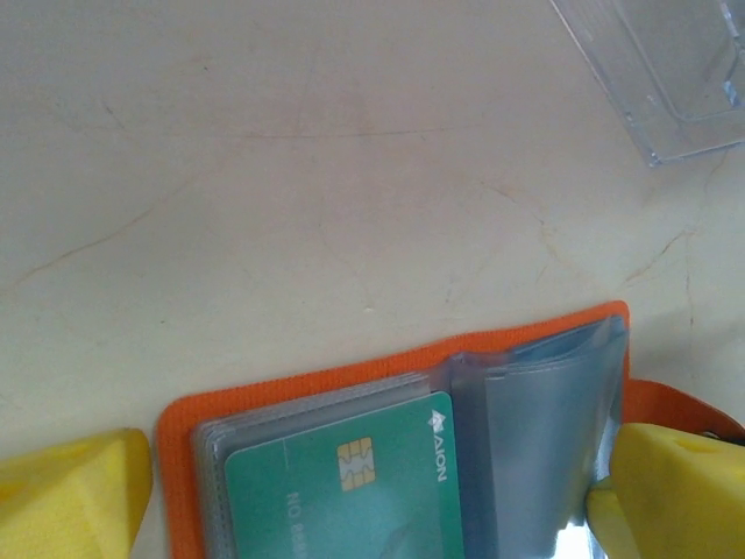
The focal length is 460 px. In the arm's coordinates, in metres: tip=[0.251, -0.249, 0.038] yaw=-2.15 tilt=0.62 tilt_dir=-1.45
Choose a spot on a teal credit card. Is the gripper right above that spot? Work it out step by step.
Teal credit card: pixel (363, 486)
Where the gripper would land: (358, 432)
Offset right in the image ≈ 0.001 m
Offset up in the image ≈ -0.012 m
Image right, in the arm's axes = (cos(yaw), sin(yaw)) = (cos(-2.15), sin(-2.15)) = (-0.547, -0.837)
Image up, in the arm's axes = (-sin(yaw), cos(yaw)) = (0.837, -0.547)
Move = offset right × image right + offset up × image up = 0.001 × (-0.547, -0.837) + (-0.012) × (0.837, -0.547) = (-0.011, 0.006) m
Target = tip + move = (0.251, -0.249) + (-0.011, 0.006) = (0.240, -0.243) m
Length of the move = √((-0.011)² + 0.006²) = 0.013 m
Lined up (within 0.02 m)? 0.013 < 0.02, so yes
